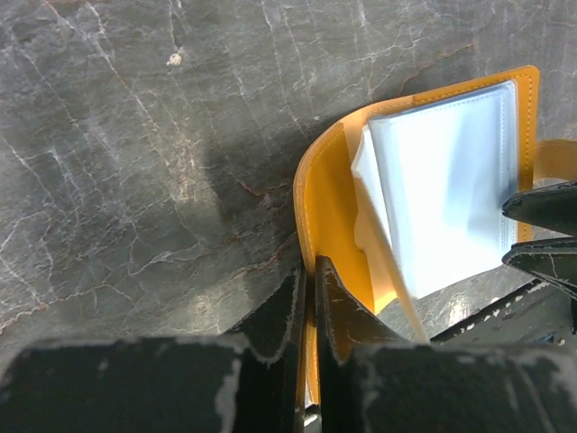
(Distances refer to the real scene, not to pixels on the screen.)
<question>From the point at (269,143), how far is the point at (361,314)? Tell me briefly.</question>
<answer>About 8.2 centimetres apart.</answer>
<question>From the point at (461,321), how far is the point at (154,226)? Tell me briefly.</question>
<answer>About 21.5 centimetres apart.</answer>
<question>From the point at (99,102), how far is the point at (84,120)? Tell me briefly.</question>
<answer>About 0.7 centimetres apart.</answer>
<question>Depth of the point at (154,226) from the viewer? Tell me briefly.</question>
<answer>Roughly 13.3 centimetres from the viewpoint.</answer>
<question>Say how much deeper the point at (461,321) sits than the point at (269,143). Tell me briefly.</question>
<answer>10.8 centimetres behind.</answer>
<question>What depth does the camera see the point at (84,120) at? Answer in a sentence.</question>
<answer>That's 11.6 centimetres.</answer>
<question>What depth does the camera see the point at (361,314) at? Tell me briefly.</question>
<answer>8.9 centimetres, roughly.</answer>
<question>the depth at the point at (547,330)? Tell me briefly.</question>
<answer>Depth: 34.2 centimetres.</answer>
